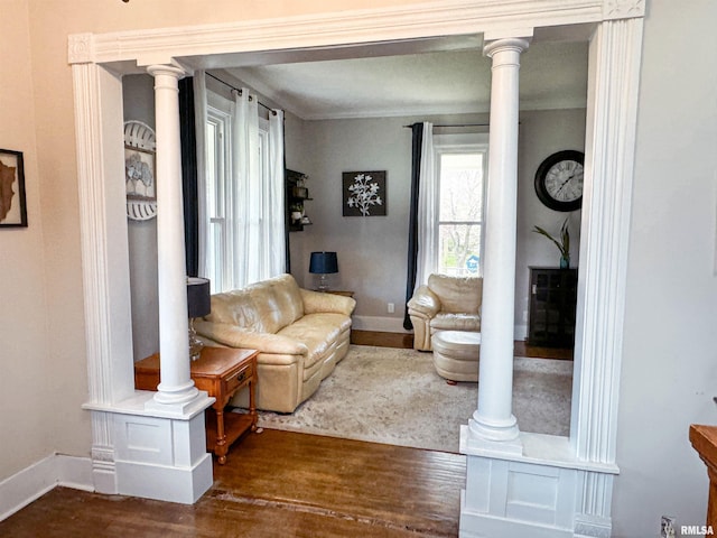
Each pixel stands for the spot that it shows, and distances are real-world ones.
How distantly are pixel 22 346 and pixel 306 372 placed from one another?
1.81m

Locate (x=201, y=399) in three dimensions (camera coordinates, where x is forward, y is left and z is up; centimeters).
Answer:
(238, 85, -71)

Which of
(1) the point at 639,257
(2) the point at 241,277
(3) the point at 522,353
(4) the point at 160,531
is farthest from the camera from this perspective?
(3) the point at 522,353

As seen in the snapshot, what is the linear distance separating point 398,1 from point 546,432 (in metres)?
2.84

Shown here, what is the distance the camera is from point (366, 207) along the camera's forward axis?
5.88 m

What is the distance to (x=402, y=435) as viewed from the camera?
303 cm

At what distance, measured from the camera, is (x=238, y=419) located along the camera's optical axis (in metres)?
3.05

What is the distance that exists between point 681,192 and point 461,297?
11.7 ft

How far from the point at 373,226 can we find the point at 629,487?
443cm

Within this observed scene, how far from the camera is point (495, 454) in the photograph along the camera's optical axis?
1887 millimetres

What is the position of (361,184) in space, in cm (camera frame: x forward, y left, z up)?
(586, -4, 113)

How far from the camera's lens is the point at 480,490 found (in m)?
1.94

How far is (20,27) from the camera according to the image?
2201mm

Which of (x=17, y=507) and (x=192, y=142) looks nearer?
(x=17, y=507)

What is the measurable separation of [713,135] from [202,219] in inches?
121

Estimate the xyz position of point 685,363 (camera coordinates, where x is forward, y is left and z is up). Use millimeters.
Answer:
(1761, -1309, -380)

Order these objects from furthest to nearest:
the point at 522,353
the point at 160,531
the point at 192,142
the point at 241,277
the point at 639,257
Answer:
the point at 522,353, the point at 241,277, the point at 192,142, the point at 160,531, the point at 639,257

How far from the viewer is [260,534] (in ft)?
6.84

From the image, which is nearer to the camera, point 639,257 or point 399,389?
point 639,257

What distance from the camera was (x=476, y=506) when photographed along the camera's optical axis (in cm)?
196

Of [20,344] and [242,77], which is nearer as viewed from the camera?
[20,344]

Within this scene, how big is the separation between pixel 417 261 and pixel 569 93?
2.58m

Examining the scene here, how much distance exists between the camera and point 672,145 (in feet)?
5.59
